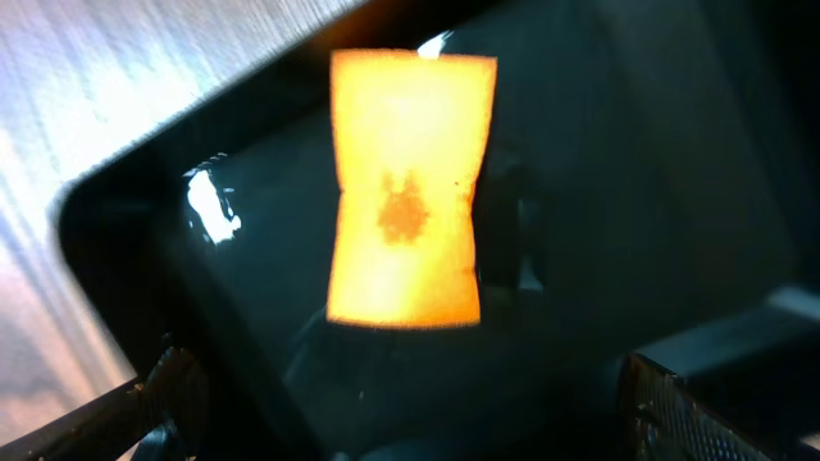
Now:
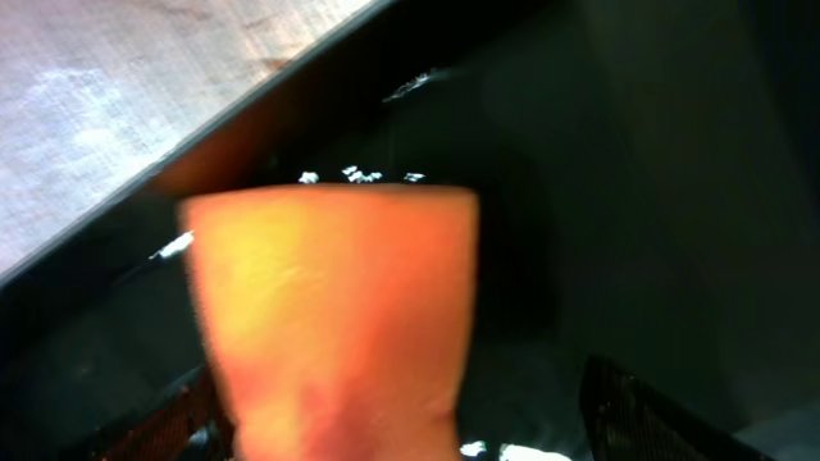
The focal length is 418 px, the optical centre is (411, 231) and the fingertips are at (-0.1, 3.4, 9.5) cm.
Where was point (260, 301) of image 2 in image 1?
[367, 116]
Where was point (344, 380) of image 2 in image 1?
[408, 169]
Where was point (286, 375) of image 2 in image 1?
[374, 163]
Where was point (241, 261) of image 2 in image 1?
[360, 91]
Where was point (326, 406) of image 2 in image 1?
[395, 185]
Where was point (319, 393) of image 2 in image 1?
[392, 176]
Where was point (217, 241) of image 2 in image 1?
[348, 77]
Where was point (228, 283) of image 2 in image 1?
[351, 104]
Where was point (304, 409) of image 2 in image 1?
[384, 181]
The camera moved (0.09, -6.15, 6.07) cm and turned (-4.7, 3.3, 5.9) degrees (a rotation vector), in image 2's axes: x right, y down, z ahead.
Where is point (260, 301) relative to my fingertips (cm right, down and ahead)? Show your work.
In image 1: (367, 116)
Lens distortion: small
Without the rotation = (367, 116) rotated by (4.7, -3.3, -5.9) degrees = (327, 84)
Disparity in y = 84 - 301 = -217 px
Pixels from centre = 84 - 231 = -147 px
Depth = (focal length * move down - pixels from centre * move ahead) / disparity = (418 * (-6.15) - (-147) * 6.07) / (-217) = (-2570.7 - (-892.29)) / (-217) = -1678.41 / (-217) = 7.7 cm
Right of the camera = (x - centre x) * depth / focal length = (260 - 411) * 7.7 / 418 = -2.8 cm
Down from the camera = (y - centre y) * depth / focal length = (301 - 231) * 7.7 / 418 = 1.3 cm
Offset = (right, down, depth) - fingertips = (-2.8, 1.3, 7.7) - (-0.1, 3.4, 9.5) = (-2.7, -2.1, -1.8) cm
Between the fingers? no
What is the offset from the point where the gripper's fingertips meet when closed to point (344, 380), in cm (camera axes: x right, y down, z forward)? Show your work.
In image 1: (408, 169)
Lens distortion: small
Without the rotation = (408, 169) rotated by (4.7, -3.3, -5.9) degrees = (375, 135)
Disparity in y = 135 - 380 = -245 px
Pixels from centre = 135 - 231 = -96 px
Depth = (focal length * move down - pixels from centre * move ahead) / disparity = (418 * (-6.15) - (-96) * 6.07) / (-245) = (-2570.7 - (-582.72)) / (-245) = -1987.98 / (-245) = 8.1 cm
Right of the camera = (x - centre x) * depth / focal length = (344 - 411) * 8.1 / 418 = -1.3 cm
Down from the camera = (y - centre y) * depth / focal length = (380 - 231) * 8.1 / 418 = 2.9 cm
Offset = (right, down, depth) - fingertips = (-1.3, 2.9, 8.1) - (-0.1, 3.4, 9.5) = (-1.2, -0.5, -1.4) cm
Between the fingers? maybe
